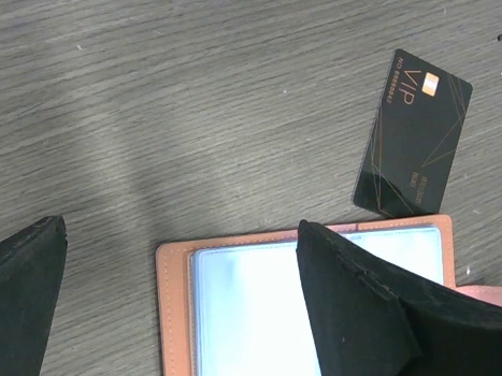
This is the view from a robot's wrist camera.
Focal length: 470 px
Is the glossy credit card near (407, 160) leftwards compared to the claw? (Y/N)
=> N
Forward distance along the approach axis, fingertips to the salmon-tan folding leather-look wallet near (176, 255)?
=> 2.2 centimeters.
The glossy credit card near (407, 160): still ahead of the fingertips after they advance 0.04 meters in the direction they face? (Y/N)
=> Y
